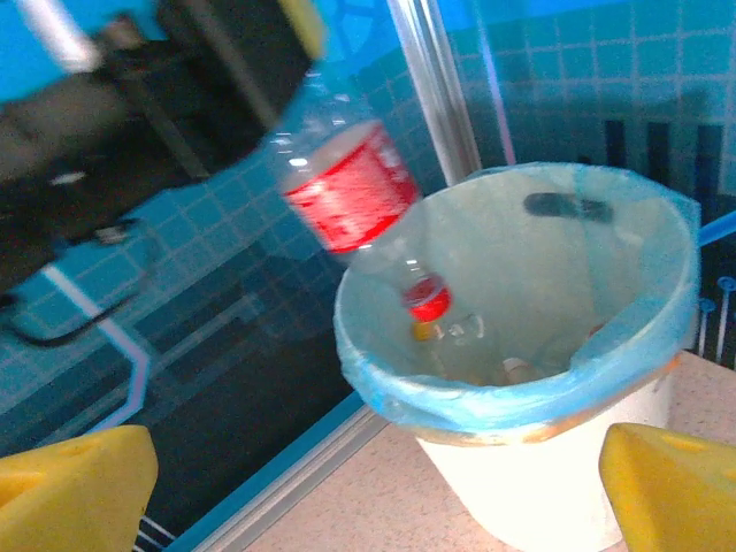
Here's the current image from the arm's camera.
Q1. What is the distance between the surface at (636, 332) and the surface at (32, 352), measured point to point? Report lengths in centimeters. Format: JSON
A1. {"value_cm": 54.9}

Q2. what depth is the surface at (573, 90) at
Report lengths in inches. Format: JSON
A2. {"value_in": 18.2}

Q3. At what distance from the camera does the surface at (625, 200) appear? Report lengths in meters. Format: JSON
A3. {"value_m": 0.364}

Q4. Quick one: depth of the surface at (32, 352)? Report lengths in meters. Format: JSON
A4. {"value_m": 0.467}

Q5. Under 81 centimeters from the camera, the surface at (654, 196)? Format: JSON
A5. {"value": true}

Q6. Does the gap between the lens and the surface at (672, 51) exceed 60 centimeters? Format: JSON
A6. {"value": false}

